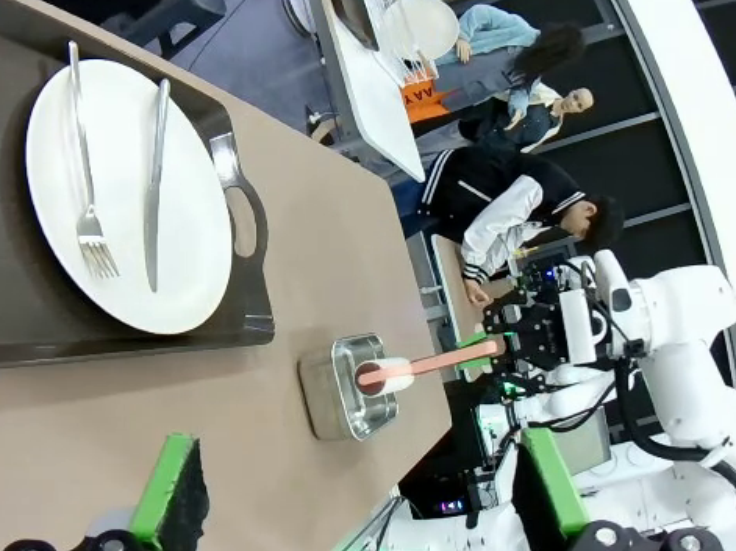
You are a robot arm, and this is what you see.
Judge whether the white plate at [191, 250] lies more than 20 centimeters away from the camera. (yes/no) yes
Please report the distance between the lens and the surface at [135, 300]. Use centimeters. It's 42.8 centimeters away.
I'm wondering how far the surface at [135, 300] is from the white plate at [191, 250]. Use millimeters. I'd say 103 millimeters.
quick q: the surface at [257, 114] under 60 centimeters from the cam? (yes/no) no
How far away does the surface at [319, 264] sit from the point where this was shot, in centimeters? Roughly 82.5 centimeters.
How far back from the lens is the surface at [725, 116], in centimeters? About 352.3 centimeters from the camera.
